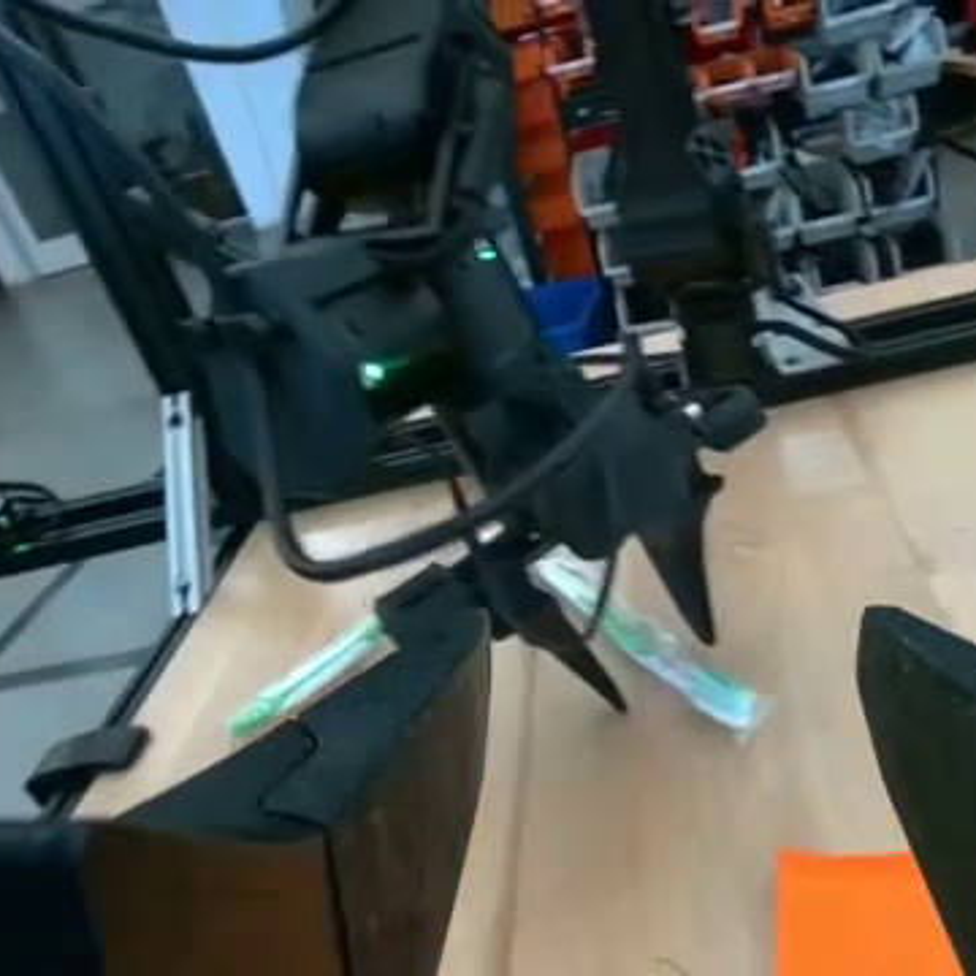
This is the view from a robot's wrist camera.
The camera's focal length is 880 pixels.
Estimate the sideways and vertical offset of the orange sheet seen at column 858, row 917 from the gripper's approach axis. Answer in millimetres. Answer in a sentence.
It's 75 millimetres right and 167 millimetres down in the gripper's frame.
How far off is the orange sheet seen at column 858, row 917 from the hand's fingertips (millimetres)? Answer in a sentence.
From the end effector fingertips to the orange sheet seen at column 858, row 917 it is 216 millimetres.
